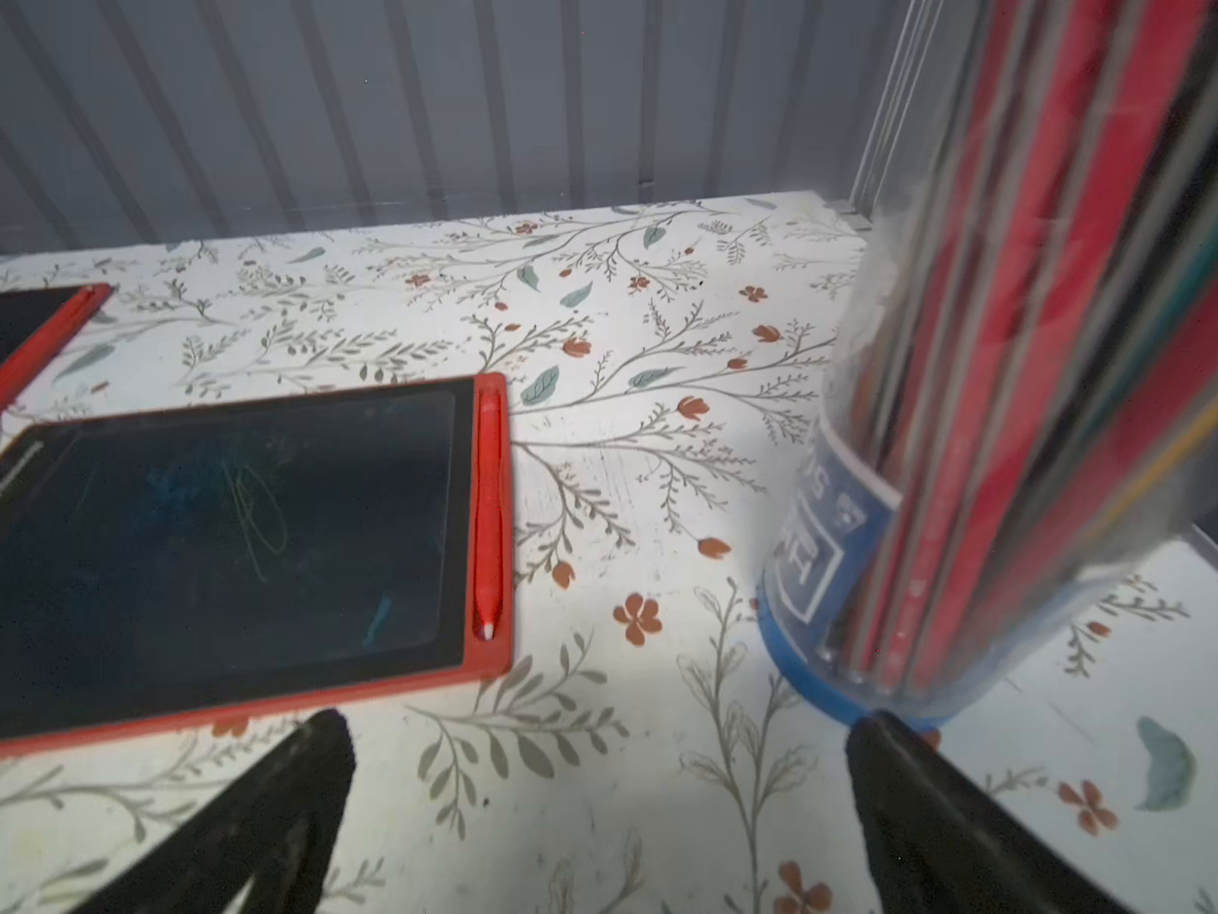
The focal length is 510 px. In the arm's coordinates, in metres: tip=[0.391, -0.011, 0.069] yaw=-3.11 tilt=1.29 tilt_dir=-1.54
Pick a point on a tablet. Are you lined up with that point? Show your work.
Tablet: pixel (182, 566)
Spot straight below the gripper: (609, 831)
Gap right in the picture ≈ -0.155 m
Gap up in the picture ≈ 0.072 m
Picture right, in the arm's axes = (cos(yaw), sin(yaw)) = (cos(-3.11), sin(-3.11)) = (-1.000, -0.032)
Picture up, in the arm's axes = (-sin(yaw), cos(yaw)) = (0.032, -1.000)
Move = gap right × picture right + gap up × picture up = -0.155 × (-1.000, -0.032) + 0.072 × (0.032, -1.000) = (0.157, -0.067) m
New position = tip + move = (0.391, -0.011) + (0.157, -0.067) = (0.548, -0.078) m
Distance to move = √(0.157² + (-0.067)²) = 0.171 m
Lined up (within 0.02 m)? 0.171 ≥ 0.02, so no
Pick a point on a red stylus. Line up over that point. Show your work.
Red stylus: pixel (486, 525)
Spot straight below the gripper: (609, 831)
Gap right in the picture ≈ -0.047 m
Gap up in the picture ≈ 0.090 m
Picture right, in the arm's axes = (cos(yaw), sin(yaw)) = (cos(-3.11), sin(-3.11)) = (-1.000, -0.032)
Picture up, in the arm's axes = (-sin(yaw), cos(yaw)) = (0.032, -1.000)
Move = gap right × picture right + gap up × picture up = -0.047 × (-1.000, -0.032) + 0.090 × (0.032, -1.000) = (0.050, -0.088) m
New position = tip + move = (0.391, -0.011) + (0.050, -0.088) = (0.441, -0.099) m
Distance to move = √(0.050² + (-0.088)²) = 0.101 m
Lined up before the move (within 0.02 m)? 0.101 ≥ 0.02, so no
